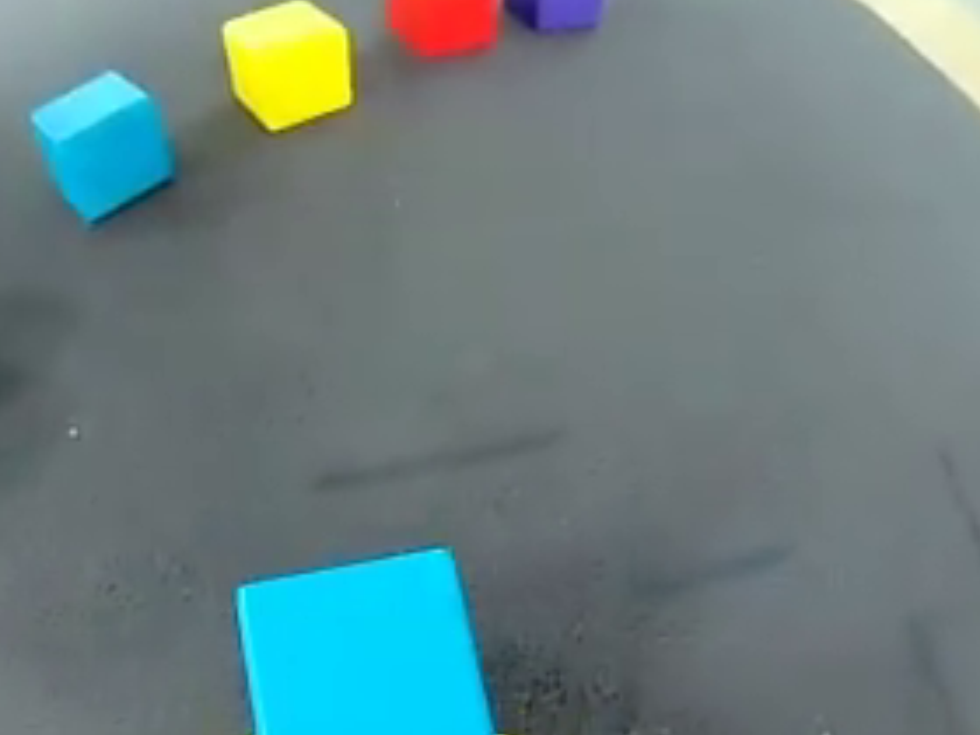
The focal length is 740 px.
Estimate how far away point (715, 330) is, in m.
0.170
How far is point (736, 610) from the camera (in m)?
0.134
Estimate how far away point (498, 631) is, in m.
0.134
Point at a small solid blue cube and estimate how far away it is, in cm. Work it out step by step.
Position in the image: (365, 680)
Edges: (252, 699), (472, 658)
Size in pixels = sqrt((472 - 252)^2 + (699 - 658)^2) = 224 px
Real size ≈ 3.2 cm
Distance = focal length * real size / size in pixels = 740 * 3.2 / 224 = 10.6 cm
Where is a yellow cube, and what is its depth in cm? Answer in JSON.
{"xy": [288, 50], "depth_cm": 19.5}
